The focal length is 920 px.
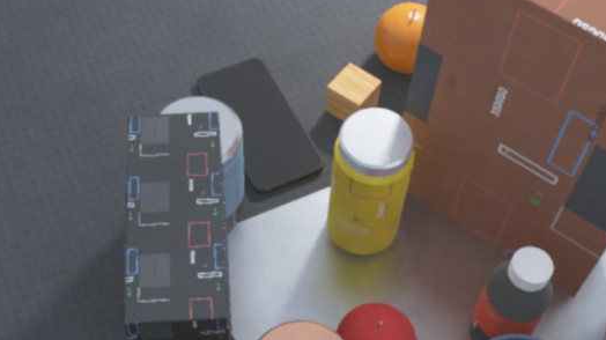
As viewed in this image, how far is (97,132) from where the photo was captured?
0.867m

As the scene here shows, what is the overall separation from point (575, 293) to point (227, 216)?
30.4cm

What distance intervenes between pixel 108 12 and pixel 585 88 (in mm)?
527

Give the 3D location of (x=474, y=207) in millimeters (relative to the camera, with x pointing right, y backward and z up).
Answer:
(147, -788, -32)

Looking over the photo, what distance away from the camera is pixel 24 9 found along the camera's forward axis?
3.119 ft

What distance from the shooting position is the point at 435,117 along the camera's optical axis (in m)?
0.739

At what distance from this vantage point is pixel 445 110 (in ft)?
2.376

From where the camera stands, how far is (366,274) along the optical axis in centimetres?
79.0

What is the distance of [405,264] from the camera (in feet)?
2.617

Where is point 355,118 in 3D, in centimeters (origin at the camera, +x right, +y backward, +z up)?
(4.1, -71.3, 4.0)

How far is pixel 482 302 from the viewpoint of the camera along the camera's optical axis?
71.7 centimetres

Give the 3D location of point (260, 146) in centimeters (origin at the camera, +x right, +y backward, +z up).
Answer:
(-3.9, -85.4, 2.2)

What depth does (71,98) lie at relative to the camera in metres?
0.888

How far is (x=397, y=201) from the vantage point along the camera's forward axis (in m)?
0.738
